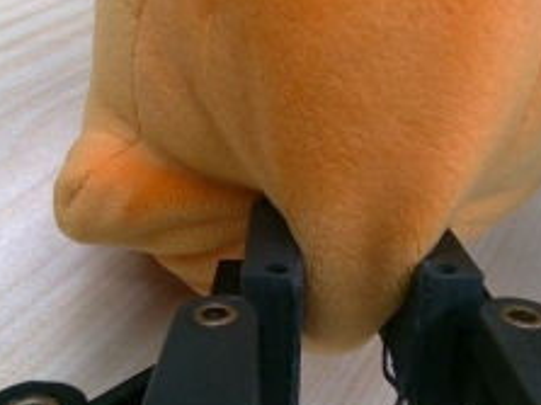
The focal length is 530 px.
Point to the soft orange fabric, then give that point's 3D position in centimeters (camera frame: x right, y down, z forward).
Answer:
[350,100], at (1.1, -1.4, 7.0)

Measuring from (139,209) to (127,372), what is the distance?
5.3 cm

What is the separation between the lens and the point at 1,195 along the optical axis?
0.145m

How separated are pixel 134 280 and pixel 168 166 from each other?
0.056 meters

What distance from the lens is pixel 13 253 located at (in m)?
0.137

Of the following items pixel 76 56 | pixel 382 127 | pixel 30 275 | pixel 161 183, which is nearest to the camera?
pixel 382 127

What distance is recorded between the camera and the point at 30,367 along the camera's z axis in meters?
0.123

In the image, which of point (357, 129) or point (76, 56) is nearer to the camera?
point (357, 129)

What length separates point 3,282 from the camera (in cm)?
13.2

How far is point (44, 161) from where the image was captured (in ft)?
0.509

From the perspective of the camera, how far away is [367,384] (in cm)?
14.5

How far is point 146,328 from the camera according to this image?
0.136m

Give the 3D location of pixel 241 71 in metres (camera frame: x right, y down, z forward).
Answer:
(-0.004, -0.018, 0.075)

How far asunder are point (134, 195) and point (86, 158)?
12 millimetres

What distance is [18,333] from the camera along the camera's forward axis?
0.126 meters

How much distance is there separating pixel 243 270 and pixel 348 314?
0.068 ft

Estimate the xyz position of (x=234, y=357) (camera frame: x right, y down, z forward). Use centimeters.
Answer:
(-0.4, 1.8, 6.3)

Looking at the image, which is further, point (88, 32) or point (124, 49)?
point (88, 32)
